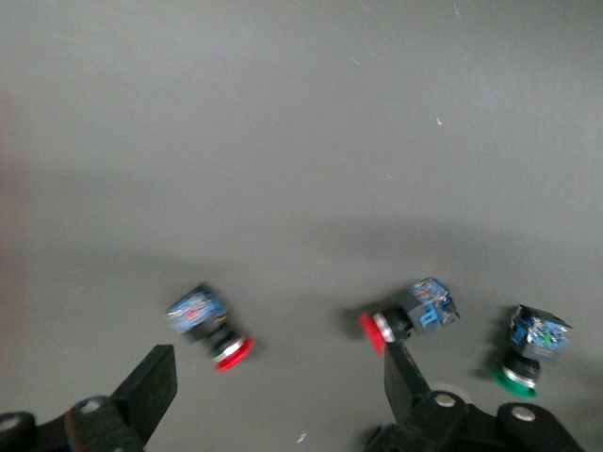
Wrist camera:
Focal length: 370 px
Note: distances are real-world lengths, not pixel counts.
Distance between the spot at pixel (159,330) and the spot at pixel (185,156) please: approx 17.0cm
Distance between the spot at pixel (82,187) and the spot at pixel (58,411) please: approx 23.9cm
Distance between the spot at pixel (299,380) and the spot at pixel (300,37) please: approx 31.2cm
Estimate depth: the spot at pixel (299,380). Looks like 36.3cm.
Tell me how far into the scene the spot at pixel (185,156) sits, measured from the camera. Approximately 31.0cm.
